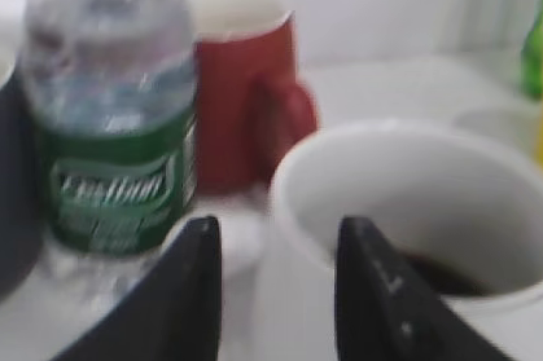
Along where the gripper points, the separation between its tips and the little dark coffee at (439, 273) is 79 millimeters.
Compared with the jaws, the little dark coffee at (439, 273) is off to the right.
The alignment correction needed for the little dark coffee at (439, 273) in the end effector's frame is 56 millimeters to the right and 62 millimeters down.
